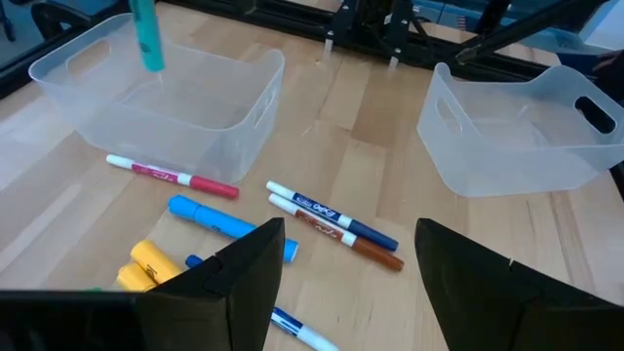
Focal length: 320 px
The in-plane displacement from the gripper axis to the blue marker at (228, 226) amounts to 8.4 centimetres left and 7.5 centimetres down.
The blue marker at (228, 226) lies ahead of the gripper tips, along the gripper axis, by 14.1 centimetres.
